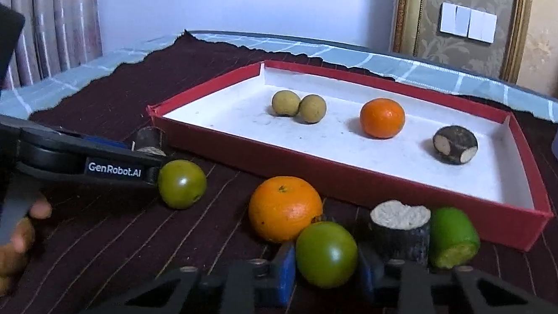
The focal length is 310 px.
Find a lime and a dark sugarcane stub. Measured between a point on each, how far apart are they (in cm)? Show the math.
Lime: at (325, 247), depth ≈ 12.7 cm
Dark sugarcane stub: at (456, 143), depth ≈ 25.0 cm
Difference in the image plane ≈ 12.4 cm
Depth difference = 25.0 - 12.7 = 12.3 cm
Distance = √(difference in the image plane² + depth difference²) = √(12.4² + 12.3²) = 17.5 cm
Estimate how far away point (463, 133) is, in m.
0.262
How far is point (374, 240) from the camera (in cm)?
14.1
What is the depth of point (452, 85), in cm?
48.9
